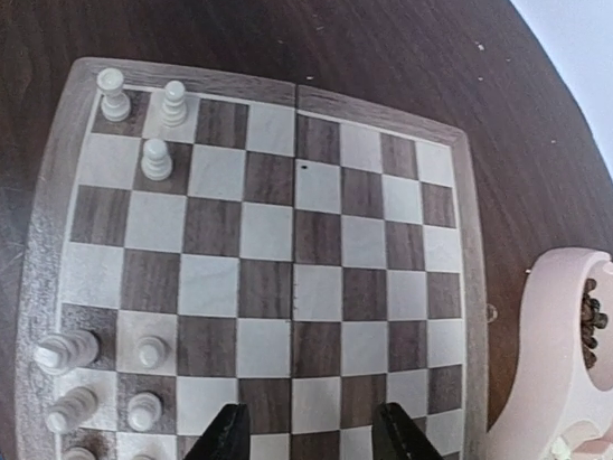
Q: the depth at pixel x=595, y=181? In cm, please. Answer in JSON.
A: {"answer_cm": 39.7}
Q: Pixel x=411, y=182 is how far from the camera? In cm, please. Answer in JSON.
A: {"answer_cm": 24.5}
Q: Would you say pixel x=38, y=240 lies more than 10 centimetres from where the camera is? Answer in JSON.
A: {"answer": true}
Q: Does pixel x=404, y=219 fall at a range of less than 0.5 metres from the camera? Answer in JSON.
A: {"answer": true}
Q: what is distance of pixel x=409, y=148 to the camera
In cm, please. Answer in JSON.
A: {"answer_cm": 25.2}
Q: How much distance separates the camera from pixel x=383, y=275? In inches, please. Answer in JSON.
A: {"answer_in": 8.7}
